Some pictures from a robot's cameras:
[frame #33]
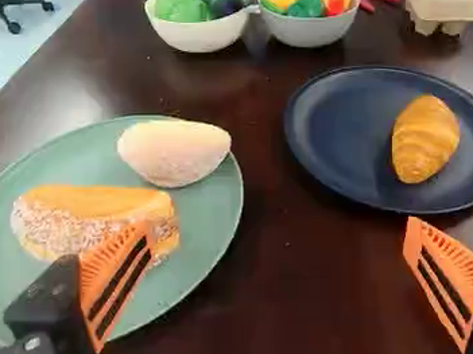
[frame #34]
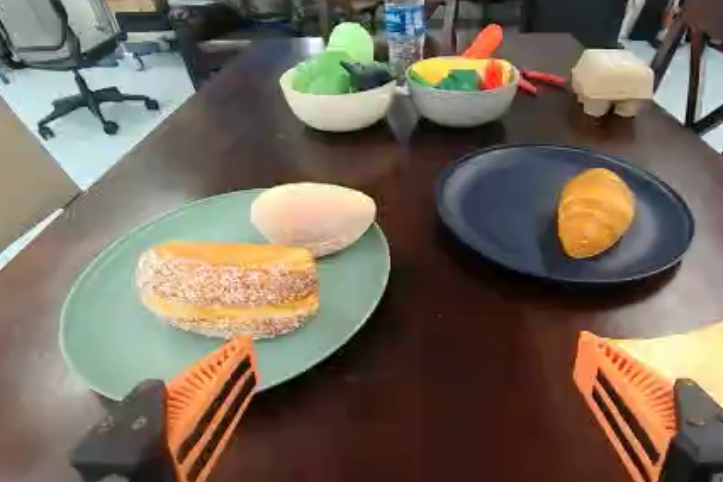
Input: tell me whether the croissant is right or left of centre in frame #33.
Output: Right
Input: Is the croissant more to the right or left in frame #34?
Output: Right
